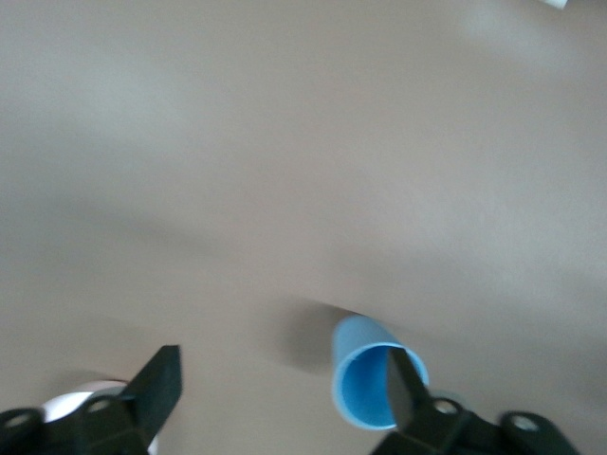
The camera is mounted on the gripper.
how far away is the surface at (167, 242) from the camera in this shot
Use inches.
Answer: about 15.2 inches
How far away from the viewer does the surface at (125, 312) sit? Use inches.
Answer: about 15.5 inches
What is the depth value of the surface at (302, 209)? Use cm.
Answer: about 38.9 centimetres
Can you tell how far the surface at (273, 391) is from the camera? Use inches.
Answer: about 16.3 inches
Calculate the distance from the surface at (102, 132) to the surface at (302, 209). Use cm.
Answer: about 21.6 centimetres
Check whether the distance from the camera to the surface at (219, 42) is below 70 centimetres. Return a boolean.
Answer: true
